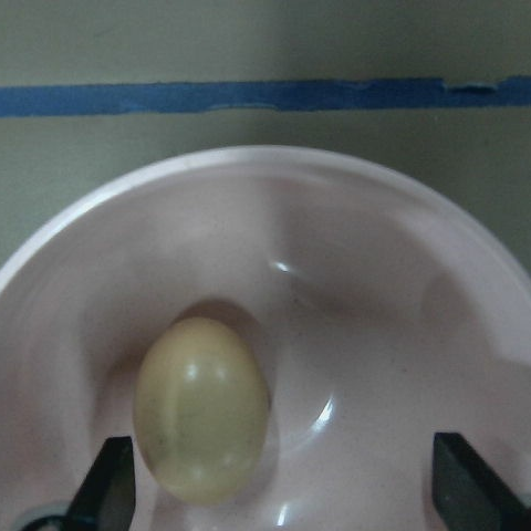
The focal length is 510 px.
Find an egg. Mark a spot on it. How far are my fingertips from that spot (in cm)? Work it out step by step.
Where the fingertips would meet: at (279, 451), depth: about 16.0 cm
Egg: at (200, 398), depth: about 15.0 cm
Ahead = object depth - fingertip depth = 15.0 - 16.0 = -1.0 cm
Right of the fingertips: about -2.4 cm
Down from the fingertips: about -1.9 cm
Distance = sqrt(ahead^2 + right^2 + down^2) = sqrt((-1.0)^2 + (-2.4)^2 + (-1.9)^2) = 3.2 cm
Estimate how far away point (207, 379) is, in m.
0.151
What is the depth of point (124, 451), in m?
0.139
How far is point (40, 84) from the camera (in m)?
0.170
